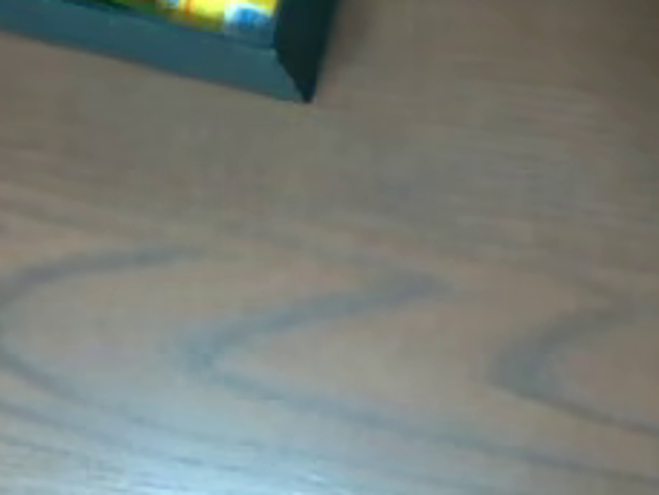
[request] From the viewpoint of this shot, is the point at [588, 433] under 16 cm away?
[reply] nope
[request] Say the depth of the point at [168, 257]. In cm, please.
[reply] 42.3
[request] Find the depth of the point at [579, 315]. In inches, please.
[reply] 15.7
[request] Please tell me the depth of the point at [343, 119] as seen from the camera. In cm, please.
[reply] 41.9
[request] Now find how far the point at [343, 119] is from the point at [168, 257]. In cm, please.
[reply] 9.8
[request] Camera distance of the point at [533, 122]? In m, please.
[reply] 0.408
